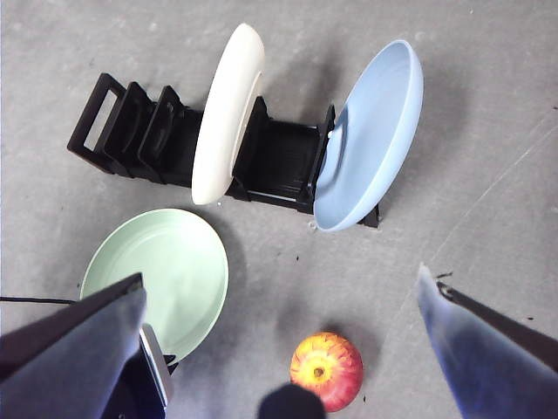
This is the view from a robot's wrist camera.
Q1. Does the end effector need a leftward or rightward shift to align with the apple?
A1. Right

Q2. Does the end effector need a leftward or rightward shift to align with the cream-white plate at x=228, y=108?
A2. Left

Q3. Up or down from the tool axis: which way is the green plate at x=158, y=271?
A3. Down

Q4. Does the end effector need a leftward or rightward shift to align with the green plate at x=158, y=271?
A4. Left

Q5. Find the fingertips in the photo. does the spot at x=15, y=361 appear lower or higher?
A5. Lower

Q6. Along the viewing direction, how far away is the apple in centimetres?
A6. 36.9cm

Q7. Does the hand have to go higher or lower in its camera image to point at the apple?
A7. Down

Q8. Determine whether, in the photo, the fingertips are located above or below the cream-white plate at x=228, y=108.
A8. Below

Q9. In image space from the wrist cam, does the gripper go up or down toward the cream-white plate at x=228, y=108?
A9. Up

